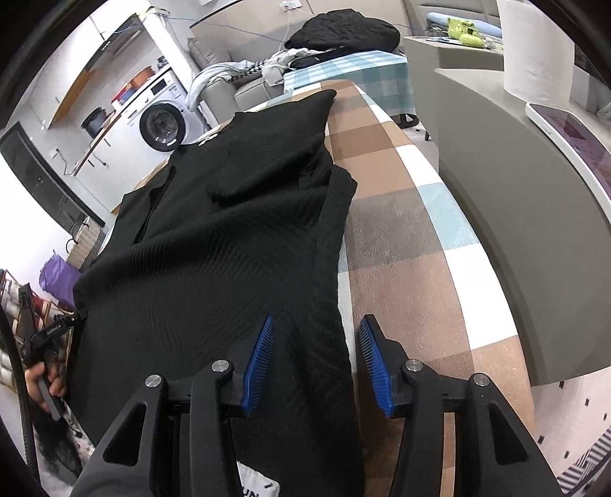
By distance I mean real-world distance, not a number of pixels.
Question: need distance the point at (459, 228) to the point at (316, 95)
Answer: 13.5 inches

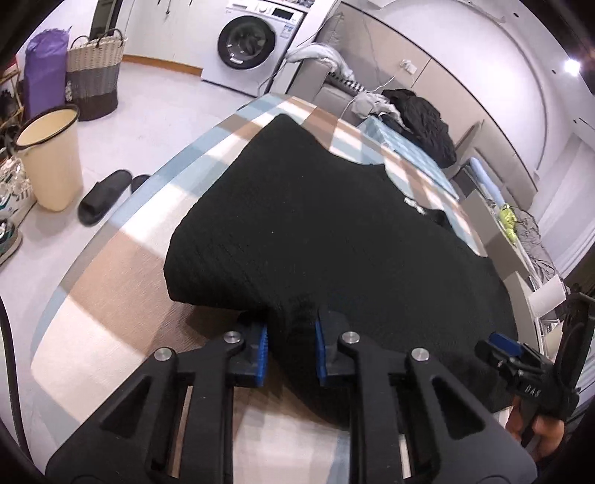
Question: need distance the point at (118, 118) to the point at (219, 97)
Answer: 37.6 inches

